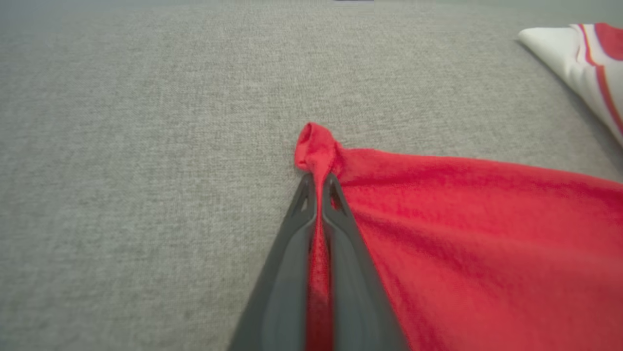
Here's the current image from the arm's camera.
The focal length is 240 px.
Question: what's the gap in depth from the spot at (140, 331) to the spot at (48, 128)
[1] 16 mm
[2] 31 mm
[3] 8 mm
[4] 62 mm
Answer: 2

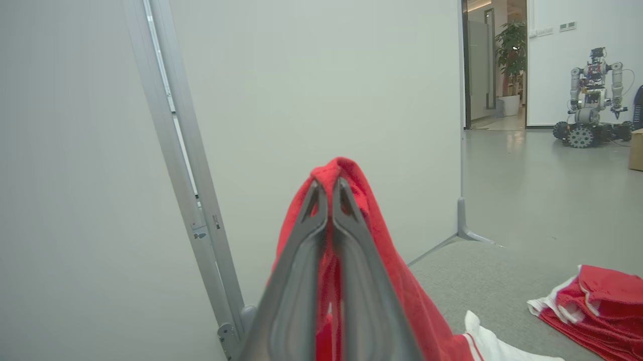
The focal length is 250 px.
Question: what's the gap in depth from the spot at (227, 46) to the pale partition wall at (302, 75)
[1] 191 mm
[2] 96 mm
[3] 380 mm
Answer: 2

